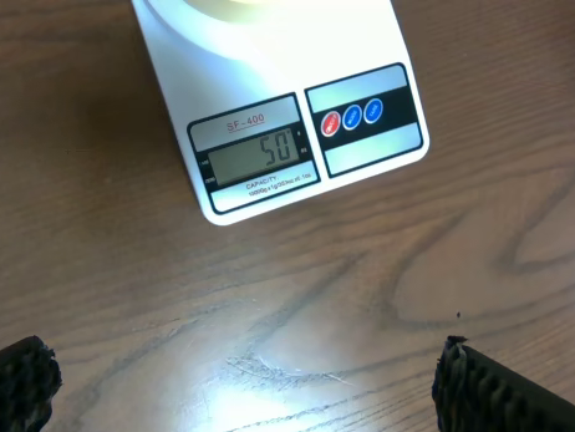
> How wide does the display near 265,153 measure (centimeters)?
about 2.0 centimeters
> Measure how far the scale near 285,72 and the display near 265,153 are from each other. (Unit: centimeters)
about 4.9 centimeters
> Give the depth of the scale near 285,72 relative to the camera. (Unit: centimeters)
about 23.7 centimeters
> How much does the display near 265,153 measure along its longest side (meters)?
about 0.051 meters
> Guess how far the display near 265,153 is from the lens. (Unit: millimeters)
about 238 millimeters
